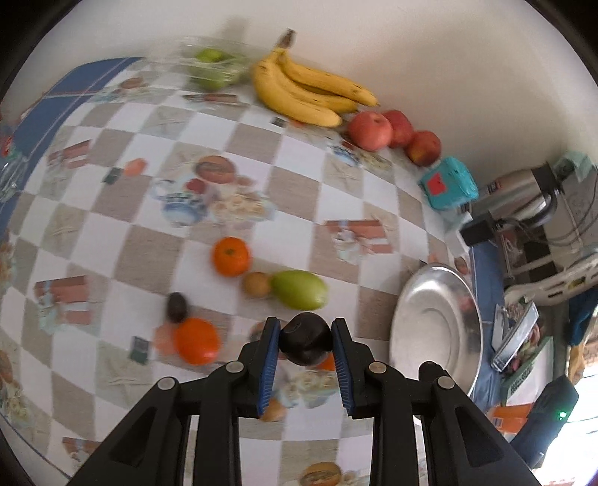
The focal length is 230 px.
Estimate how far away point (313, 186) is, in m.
0.28
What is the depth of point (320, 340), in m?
0.11
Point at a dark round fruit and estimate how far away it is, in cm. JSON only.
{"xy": [305, 345], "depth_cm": 10.8}
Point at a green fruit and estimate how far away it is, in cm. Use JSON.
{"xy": [299, 289], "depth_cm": 20.4}
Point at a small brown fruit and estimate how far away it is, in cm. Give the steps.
Position in the image: (257, 285)
Edges: (242, 285), (270, 285)
Span in pixels = 270 - 242 = 28 px
Real span: about 2.6 cm
Distance = focal length * real span / span in pixels = 230 * 2.6 / 28 = 21.4 cm
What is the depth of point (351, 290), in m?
0.26
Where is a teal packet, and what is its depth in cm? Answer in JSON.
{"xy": [447, 184], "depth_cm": 33.0}
